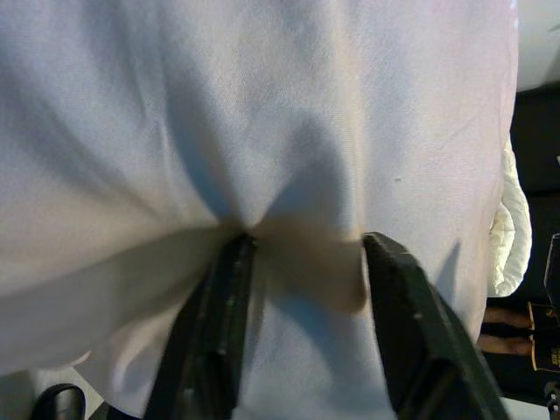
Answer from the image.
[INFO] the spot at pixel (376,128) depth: 10cm.
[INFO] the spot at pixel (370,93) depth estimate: 9cm.
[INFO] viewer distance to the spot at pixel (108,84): 7cm.
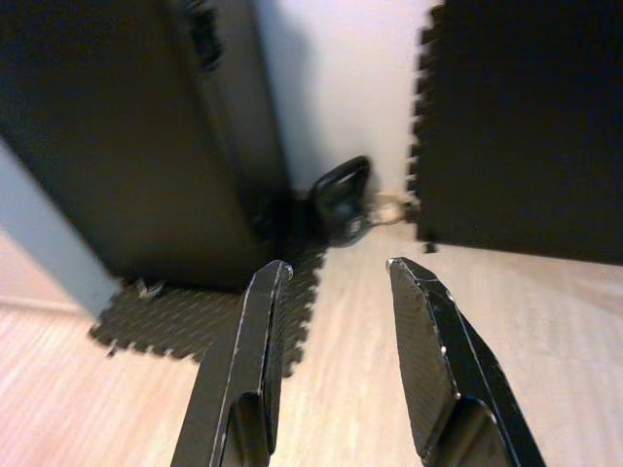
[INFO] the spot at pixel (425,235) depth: 105cm.
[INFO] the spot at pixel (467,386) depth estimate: 7cm.
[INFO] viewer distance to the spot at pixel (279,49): 87cm.
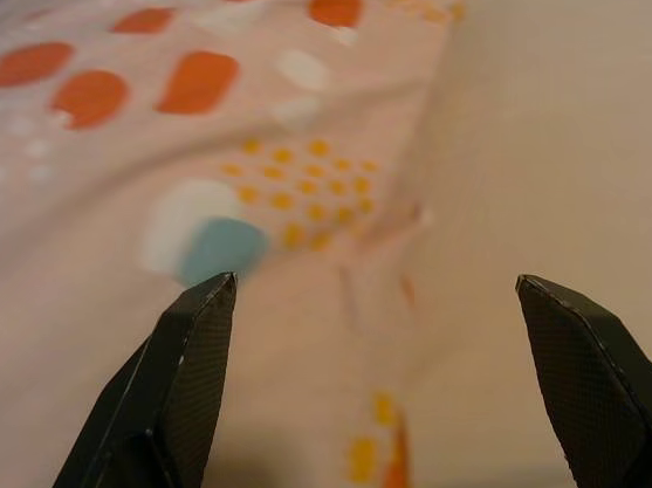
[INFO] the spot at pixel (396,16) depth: 21cm.
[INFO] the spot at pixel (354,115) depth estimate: 18cm.
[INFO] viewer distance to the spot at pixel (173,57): 18cm.
